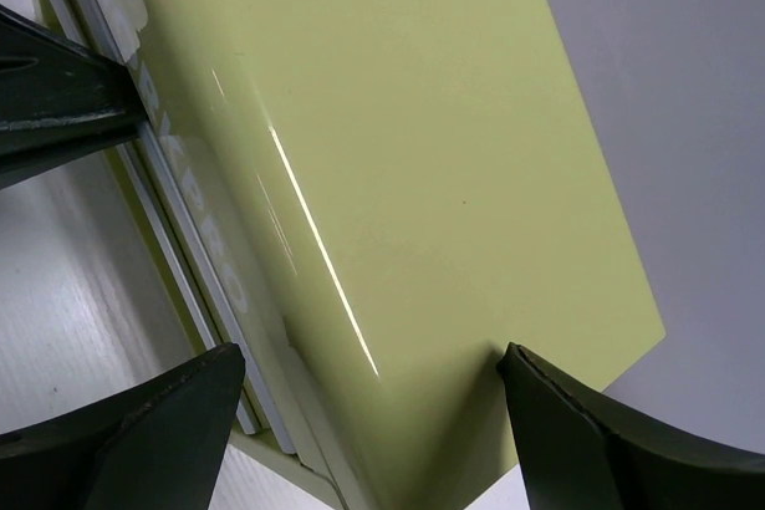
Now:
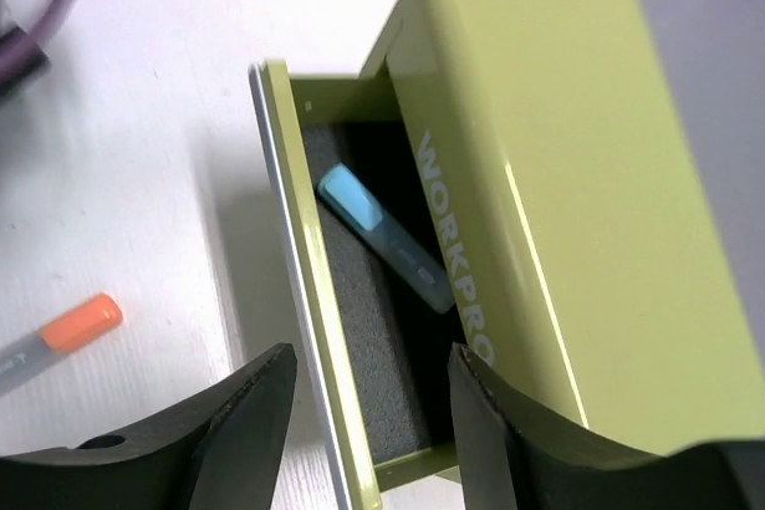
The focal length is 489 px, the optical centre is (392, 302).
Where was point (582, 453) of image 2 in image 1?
on the gripper
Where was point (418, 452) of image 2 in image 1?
hidden
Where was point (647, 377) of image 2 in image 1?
[478, 299]
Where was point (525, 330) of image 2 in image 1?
[263, 246]
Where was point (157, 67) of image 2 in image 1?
out of view
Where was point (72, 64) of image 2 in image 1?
out of view
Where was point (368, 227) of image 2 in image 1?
hidden
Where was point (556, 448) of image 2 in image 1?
on the gripper
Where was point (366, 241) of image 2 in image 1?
hidden
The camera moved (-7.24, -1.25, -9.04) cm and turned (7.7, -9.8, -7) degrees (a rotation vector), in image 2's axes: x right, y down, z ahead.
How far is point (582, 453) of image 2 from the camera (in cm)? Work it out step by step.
Match in image 1: it moves with the camera, so can't triangulate
Depth ≈ 7.1 cm
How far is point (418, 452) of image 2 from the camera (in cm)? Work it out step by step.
Match in image 1: hidden, so can't triangulate
Depth ≈ 31.0 cm
